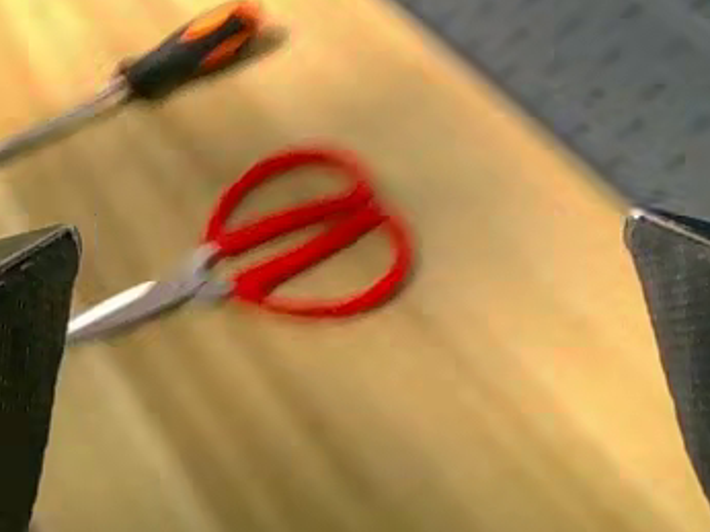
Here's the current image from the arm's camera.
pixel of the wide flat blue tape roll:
not in view
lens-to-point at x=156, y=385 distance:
33.1cm
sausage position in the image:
can't see any sausage
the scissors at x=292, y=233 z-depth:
37.4cm
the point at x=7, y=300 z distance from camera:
7.7cm
